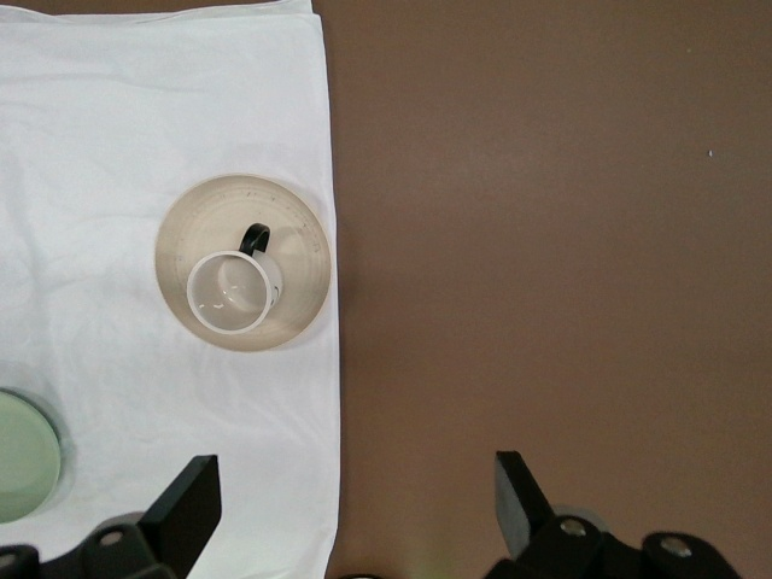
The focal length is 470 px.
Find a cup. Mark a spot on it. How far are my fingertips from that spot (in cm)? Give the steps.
Where the fingertips would meet: pixel (358, 461), depth ≈ 16.4 cm
Cup: pixel (234, 286), depth ≈ 60.8 cm
Ahead = object depth − fingertip depth = 60.8 − 16.4 = 44.4 cm
Right of the fingertips ≈ -19.0 cm
Down from the fingertips ≈ -6.6 cm
Straight-line distance = √(ahead² + right² + down²) = √(44.4² + (-19.0)² + (-6.6)²) = 48.7 cm
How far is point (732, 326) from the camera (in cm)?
61.7
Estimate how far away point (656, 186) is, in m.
0.59
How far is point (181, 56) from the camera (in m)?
0.57
